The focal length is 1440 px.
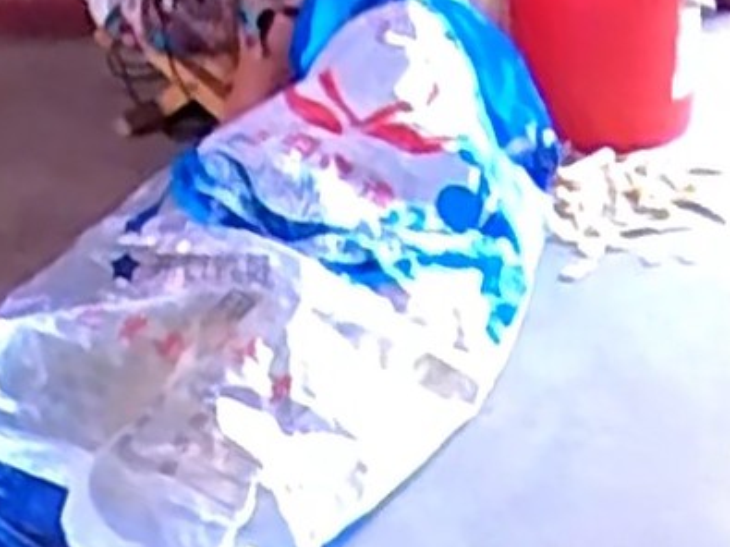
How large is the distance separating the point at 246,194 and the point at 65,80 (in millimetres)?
727

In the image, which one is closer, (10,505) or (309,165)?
(10,505)

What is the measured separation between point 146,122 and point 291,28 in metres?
0.429

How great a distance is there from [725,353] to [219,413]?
566 mm

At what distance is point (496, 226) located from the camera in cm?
148.7

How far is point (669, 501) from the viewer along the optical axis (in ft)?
4.110

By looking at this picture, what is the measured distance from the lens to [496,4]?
194.4 cm

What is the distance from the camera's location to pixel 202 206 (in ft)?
4.752

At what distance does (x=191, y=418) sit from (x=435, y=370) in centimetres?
26.8

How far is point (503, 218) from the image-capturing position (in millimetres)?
1489

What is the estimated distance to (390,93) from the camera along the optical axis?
1475 mm

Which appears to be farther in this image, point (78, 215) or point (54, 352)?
point (78, 215)

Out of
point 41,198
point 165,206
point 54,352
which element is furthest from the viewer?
point 41,198

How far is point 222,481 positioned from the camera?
118.2 cm

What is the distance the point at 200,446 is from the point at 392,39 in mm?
506

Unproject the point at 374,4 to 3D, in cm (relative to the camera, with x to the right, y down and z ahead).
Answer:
(1.0, -28.2, 151.7)

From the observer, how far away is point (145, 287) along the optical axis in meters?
1.374

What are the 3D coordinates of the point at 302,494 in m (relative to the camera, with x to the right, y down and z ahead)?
(-0.052, 0.183, 1.206)

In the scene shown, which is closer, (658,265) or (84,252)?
(84,252)

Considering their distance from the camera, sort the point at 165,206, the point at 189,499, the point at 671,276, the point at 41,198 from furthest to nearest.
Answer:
the point at 41,198 > the point at 671,276 > the point at 165,206 > the point at 189,499

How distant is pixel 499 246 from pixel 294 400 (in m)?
0.333

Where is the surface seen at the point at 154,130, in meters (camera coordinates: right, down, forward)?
(-0.290, -0.198, 2.027)

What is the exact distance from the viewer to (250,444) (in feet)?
3.973
